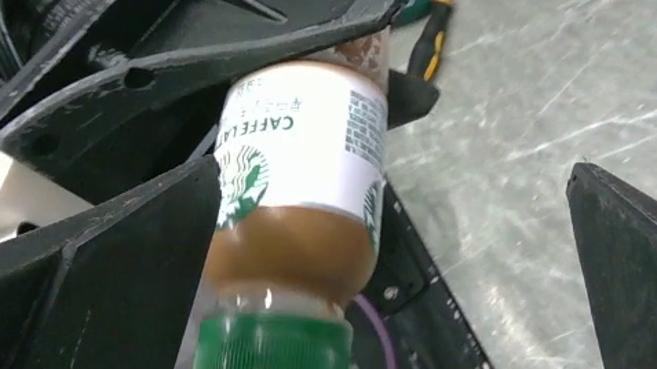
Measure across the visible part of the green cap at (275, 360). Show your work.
True span ≈ 3.7 cm
Edge pixels: (196, 354), (347, 367)
Span in the image = √((347 − 196)² + (367 − 354)²) = 152 px
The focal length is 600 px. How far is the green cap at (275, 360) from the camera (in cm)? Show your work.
Depth = focal length × true span ÷ span in the image = 600 × 3.7 ÷ 152 = 14.6 cm
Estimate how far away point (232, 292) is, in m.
0.154
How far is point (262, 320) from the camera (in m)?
0.147
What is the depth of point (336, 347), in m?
0.151
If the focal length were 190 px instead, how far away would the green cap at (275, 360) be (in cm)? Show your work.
Depth = focal length × true span ÷ span in the image = 190 × 3.7 ÷ 152 = 4.6 cm
